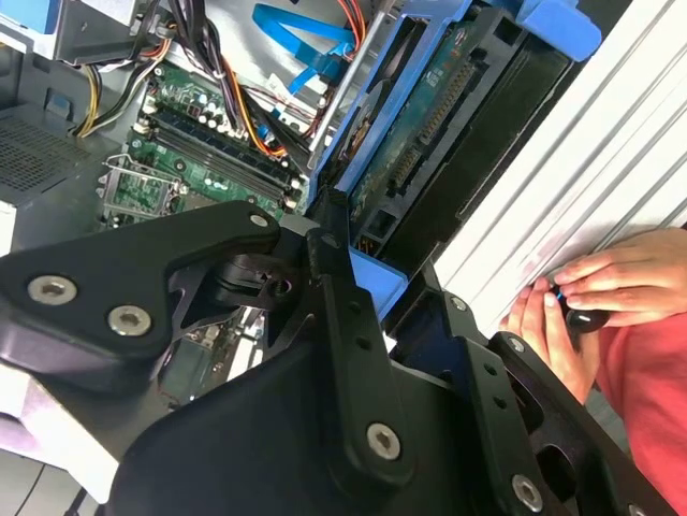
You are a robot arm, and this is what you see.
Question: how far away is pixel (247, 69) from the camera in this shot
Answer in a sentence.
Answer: Looking through the camera, pixel (247, 69) is about 15.1 in away.

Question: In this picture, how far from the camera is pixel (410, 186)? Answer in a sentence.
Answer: Relative to the camera, pixel (410, 186) sits at a depth of 5.0 in.

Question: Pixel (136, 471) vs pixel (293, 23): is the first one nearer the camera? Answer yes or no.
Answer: Yes

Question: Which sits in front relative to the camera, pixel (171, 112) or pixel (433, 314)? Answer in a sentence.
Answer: Of pixel (171, 112) and pixel (433, 314), the lower depth value goes to pixel (433, 314).

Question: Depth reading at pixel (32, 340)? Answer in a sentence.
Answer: The z-distance from the camera to pixel (32, 340) is 2.4 in.

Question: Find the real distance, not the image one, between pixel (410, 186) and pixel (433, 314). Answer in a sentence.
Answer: The distance from pixel (410, 186) to pixel (433, 314) is 1.5 in.

